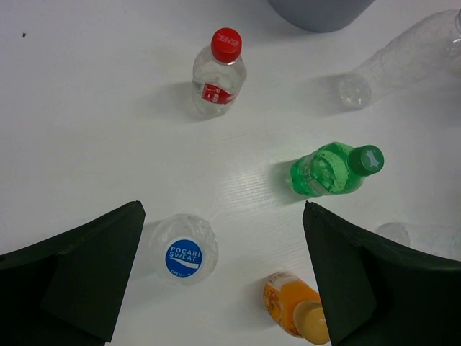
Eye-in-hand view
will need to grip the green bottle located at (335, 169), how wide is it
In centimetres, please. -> 6.0 centimetres.
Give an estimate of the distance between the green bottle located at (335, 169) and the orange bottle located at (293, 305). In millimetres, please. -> 162 millimetres.
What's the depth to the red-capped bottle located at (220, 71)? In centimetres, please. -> 30.2 centimetres.
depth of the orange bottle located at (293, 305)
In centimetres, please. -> 32.0 centimetres.
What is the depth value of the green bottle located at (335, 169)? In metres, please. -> 0.316 metres.
